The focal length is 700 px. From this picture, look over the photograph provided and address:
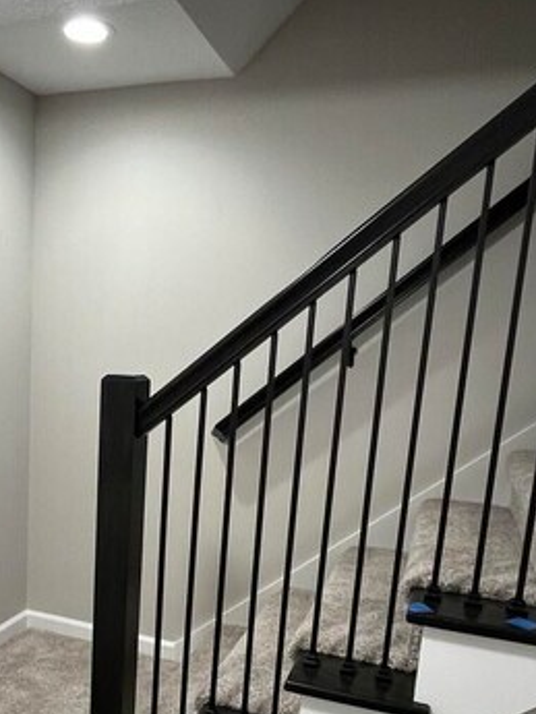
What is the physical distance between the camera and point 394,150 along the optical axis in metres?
2.60

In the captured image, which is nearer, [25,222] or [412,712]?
[412,712]

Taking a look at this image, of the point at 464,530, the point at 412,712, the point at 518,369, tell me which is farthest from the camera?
the point at 518,369

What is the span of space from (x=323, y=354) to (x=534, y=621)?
39.9 inches

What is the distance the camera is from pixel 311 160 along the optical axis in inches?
104

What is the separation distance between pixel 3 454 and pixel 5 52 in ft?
4.66

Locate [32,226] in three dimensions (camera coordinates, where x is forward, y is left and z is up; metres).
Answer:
(2.85, 0.98, 0.52)

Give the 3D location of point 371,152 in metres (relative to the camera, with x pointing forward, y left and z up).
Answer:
(2.61, -0.30, 0.64)

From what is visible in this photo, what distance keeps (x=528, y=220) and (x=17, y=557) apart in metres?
2.25

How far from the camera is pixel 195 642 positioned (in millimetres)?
2628

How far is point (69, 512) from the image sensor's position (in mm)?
2818

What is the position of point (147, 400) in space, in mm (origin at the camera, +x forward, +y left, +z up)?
(1672, 296, -112)

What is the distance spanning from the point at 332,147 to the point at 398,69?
0.29m

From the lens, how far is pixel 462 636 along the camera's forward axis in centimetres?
145

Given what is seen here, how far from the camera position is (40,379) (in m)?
2.86

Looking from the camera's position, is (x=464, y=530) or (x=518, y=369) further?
(x=518, y=369)

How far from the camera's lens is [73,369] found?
282 centimetres

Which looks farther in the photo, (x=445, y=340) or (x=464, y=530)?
(x=445, y=340)

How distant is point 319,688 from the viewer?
4.88 feet

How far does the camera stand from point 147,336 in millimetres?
2760

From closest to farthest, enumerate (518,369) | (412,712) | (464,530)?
(412,712)
(464,530)
(518,369)

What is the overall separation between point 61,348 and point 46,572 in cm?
98

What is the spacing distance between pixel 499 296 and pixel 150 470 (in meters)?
1.37
